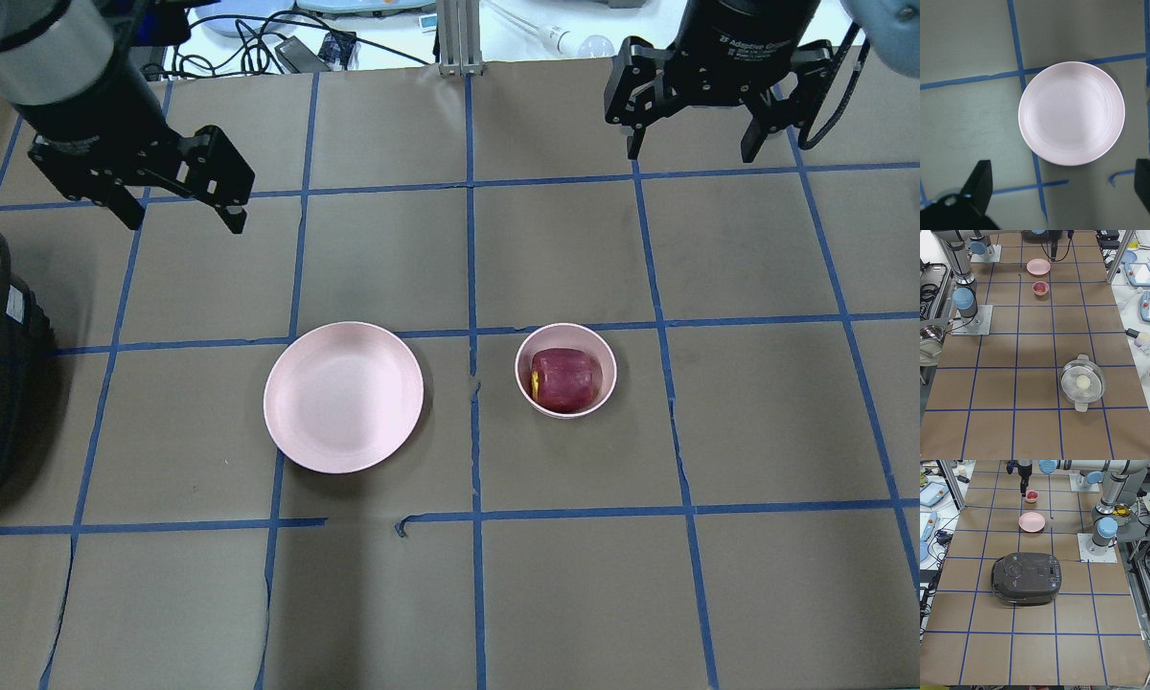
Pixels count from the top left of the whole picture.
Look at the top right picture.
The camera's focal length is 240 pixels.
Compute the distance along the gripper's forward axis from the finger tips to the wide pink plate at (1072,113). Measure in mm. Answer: ~296 millimetres
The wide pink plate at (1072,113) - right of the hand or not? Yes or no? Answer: yes
